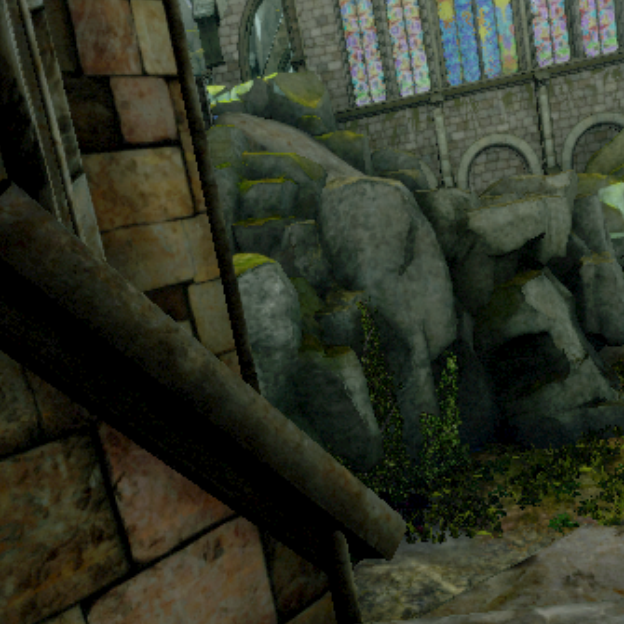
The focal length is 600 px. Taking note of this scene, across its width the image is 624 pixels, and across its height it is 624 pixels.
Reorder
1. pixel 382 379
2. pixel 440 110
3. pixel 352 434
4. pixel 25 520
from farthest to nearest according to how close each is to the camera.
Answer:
pixel 440 110 > pixel 382 379 > pixel 352 434 > pixel 25 520

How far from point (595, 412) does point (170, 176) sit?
14932 millimetres

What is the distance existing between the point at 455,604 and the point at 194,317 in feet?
8.07

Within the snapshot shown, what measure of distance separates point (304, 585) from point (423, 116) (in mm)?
29724

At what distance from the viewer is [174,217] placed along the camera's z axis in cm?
387

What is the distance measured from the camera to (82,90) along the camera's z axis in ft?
11.4

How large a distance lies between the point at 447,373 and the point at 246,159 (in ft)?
35.2

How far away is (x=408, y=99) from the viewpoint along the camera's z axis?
29.0m

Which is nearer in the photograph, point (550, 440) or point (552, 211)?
point (550, 440)

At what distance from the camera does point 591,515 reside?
13193mm

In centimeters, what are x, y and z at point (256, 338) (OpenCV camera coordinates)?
(-131, 60, 1372)

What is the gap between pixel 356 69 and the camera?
63.3 m

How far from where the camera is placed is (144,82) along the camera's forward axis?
3.73 m

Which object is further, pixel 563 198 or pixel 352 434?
pixel 563 198

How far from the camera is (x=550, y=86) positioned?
28.7 m

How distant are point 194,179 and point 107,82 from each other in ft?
2.56

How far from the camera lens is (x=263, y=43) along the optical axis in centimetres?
4759

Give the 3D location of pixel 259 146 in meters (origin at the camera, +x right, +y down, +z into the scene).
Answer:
(-2.04, -6.38, 22.90)

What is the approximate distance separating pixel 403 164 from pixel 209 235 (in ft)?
83.5

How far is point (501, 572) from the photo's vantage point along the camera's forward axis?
2.28 metres

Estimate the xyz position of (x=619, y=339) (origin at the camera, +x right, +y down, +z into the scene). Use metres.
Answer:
(9.49, 0.86, 18.74)

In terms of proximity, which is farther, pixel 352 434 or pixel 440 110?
pixel 440 110

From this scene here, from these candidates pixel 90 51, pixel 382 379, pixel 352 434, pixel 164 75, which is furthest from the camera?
pixel 382 379
